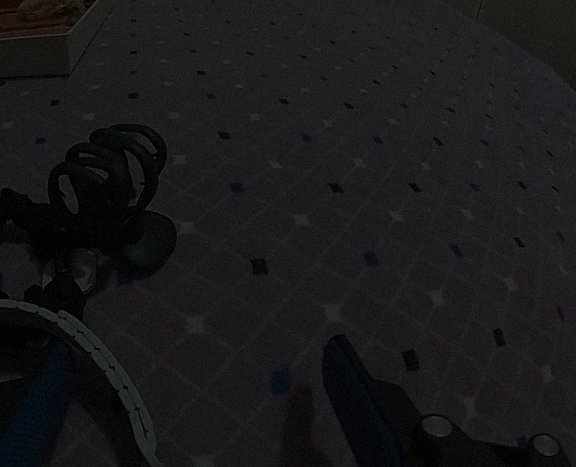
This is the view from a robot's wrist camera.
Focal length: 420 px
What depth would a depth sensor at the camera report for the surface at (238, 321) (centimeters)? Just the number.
14.8
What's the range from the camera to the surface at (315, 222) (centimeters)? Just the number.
19.6
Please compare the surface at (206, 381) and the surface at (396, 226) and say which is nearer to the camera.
surface at (206, 381)
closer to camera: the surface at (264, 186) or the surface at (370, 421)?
surface at (370, 421)
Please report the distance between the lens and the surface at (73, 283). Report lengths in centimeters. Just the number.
13.1
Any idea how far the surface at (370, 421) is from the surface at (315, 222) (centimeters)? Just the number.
12.1
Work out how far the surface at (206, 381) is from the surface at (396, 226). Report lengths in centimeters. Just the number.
12.4
